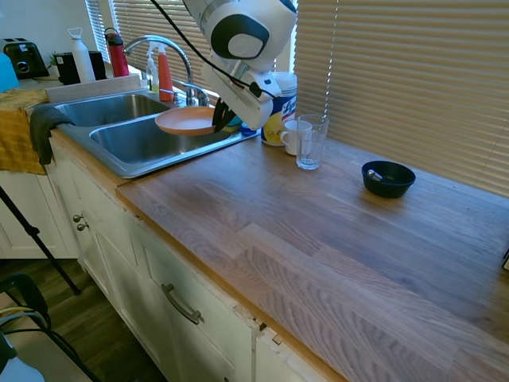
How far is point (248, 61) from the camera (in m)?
0.622
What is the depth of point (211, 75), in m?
0.724
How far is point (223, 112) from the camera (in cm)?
75.3
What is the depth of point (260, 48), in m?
0.572
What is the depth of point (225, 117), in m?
0.754
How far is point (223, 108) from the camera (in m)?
0.749
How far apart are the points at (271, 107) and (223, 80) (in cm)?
12.9
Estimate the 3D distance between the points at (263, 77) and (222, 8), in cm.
16.7
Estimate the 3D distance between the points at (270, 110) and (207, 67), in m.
0.183
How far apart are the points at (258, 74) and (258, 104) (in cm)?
6.0
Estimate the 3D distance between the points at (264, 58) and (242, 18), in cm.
11.1
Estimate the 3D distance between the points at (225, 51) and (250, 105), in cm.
15.8
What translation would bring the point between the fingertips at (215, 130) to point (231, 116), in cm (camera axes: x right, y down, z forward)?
4.4, -2.4, -4.5
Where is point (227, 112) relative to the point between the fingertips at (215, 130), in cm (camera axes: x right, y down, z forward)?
3.4, -3.0, -6.0
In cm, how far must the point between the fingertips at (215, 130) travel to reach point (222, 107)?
7.5
